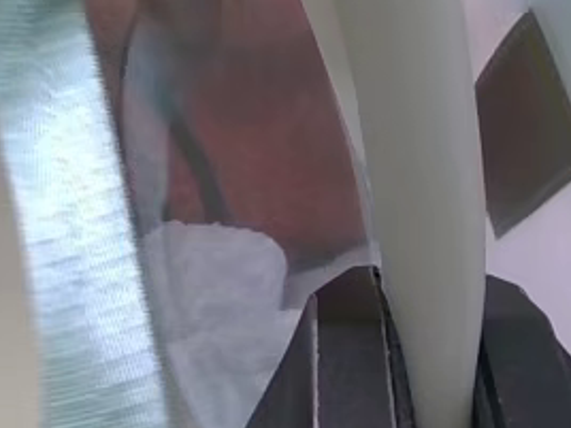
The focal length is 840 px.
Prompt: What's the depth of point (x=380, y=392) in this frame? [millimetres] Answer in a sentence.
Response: As far as I can tell, point (x=380, y=392) is 65 mm from the camera.

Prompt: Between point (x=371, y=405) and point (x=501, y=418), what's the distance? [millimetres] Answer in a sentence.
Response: Point (x=371, y=405) and point (x=501, y=418) sit about 10 mm from each other.

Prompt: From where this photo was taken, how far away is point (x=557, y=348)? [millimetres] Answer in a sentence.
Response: Point (x=557, y=348) sits 69 mm from the camera.

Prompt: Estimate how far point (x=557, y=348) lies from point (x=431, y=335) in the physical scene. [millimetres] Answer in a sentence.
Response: A straight line from point (x=431, y=335) to point (x=557, y=348) would be 11 mm long.

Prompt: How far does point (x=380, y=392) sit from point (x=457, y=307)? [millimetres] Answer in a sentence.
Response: The 3D distance between point (x=457, y=307) and point (x=380, y=392) comes to 10 mm.

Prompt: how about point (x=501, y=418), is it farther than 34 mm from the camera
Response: Yes

